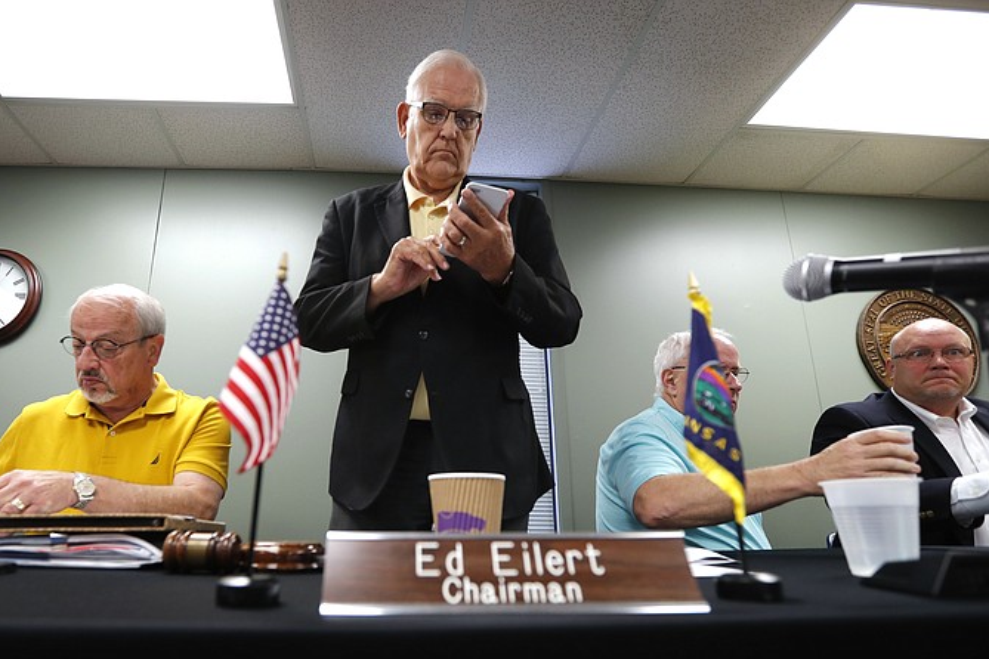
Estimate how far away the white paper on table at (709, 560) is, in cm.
83.6
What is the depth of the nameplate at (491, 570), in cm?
50.0
